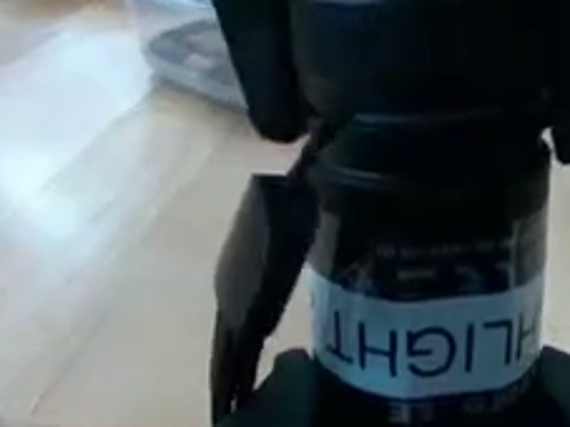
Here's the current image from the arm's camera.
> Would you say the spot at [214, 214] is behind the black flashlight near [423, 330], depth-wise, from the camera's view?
yep
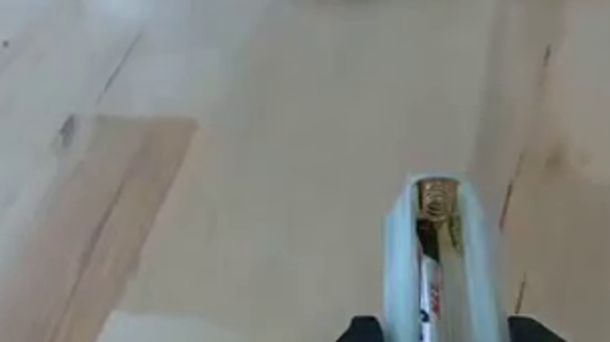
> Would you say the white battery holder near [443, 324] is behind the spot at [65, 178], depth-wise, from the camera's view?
nope
